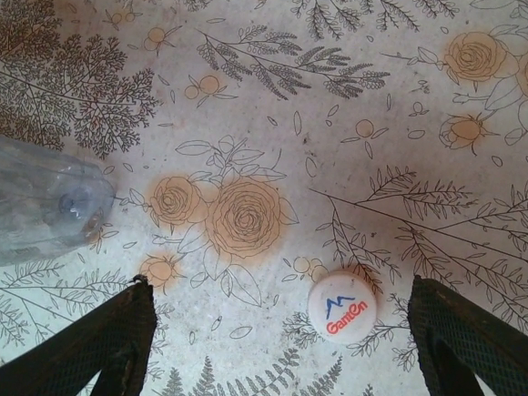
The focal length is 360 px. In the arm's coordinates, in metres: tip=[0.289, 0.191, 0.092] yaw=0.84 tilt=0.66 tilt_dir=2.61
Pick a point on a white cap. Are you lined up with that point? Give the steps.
White cap: pixel (340, 305)
Going straight down, the gripper lands at: (307, 272)
Offset right in the picture ~ 0.016 m
Offset up in the picture ~ -0.013 m
Picture right, in the arm's axes = (cos(yaw), sin(yaw)) = (cos(0.84), sin(0.84)) = (0.667, 0.745)
Picture up, in the arm's axes = (-sin(yaw), cos(yaw)) = (-0.745, 0.667)
Move = offset right * picture right + offset up * picture up = 0.016 * (0.667, 0.745) + (-0.013) * (-0.745, 0.667) = (0.020, 0.003) m
Target = tip + move = (0.289, 0.191) + (0.020, 0.003) = (0.309, 0.194) m
Distance to move = sqrt(0.020**2 + 0.003**2) = 0.02022 m
Lined up (within 0.02 m)? 0.02022 >= 0.02, so no
